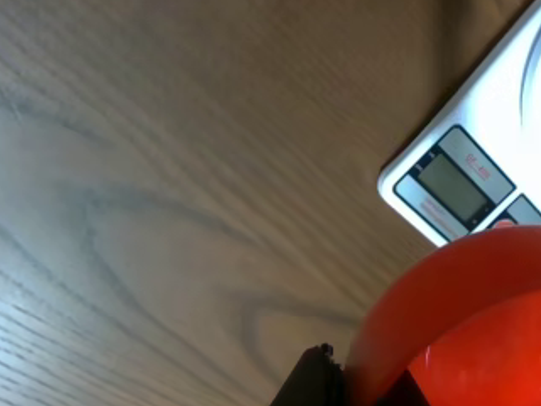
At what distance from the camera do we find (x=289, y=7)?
28.4 cm

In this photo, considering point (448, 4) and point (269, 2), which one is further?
point (448, 4)

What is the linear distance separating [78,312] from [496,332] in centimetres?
26.1

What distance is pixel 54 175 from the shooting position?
289mm

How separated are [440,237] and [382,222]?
3.8 cm

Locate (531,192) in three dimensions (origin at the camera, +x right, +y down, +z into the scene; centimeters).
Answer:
(16.9, -0.7, 33.5)

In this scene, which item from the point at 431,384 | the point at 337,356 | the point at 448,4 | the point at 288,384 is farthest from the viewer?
the point at 337,356

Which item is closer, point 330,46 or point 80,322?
point 330,46

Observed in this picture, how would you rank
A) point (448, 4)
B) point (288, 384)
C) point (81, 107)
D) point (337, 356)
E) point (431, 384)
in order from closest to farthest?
point (288, 384) < point (431, 384) < point (81, 107) < point (448, 4) < point (337, 356)

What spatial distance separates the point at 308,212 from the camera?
1.075 feet

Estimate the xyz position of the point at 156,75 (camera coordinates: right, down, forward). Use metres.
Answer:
(-0.055, -0.064, 0.282)

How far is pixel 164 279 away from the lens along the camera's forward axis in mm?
322

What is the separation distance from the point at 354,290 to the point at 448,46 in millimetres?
163

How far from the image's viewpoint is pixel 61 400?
333mm

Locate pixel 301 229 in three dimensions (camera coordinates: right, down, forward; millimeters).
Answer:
(20, 15, 330)

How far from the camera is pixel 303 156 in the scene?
31.4cm

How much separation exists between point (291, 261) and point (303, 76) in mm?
111

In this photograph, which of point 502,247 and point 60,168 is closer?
point 502,247

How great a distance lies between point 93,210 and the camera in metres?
0.30

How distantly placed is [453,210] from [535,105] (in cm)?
8.0

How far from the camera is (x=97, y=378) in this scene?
33.3 cm

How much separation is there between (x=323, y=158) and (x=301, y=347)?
0.13 m

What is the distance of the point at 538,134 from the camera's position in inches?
12.21
